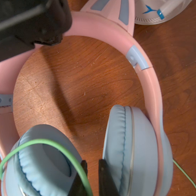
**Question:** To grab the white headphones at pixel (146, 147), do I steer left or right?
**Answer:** right

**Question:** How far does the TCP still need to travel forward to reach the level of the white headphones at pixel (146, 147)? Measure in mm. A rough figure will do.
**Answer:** 7 millimeters

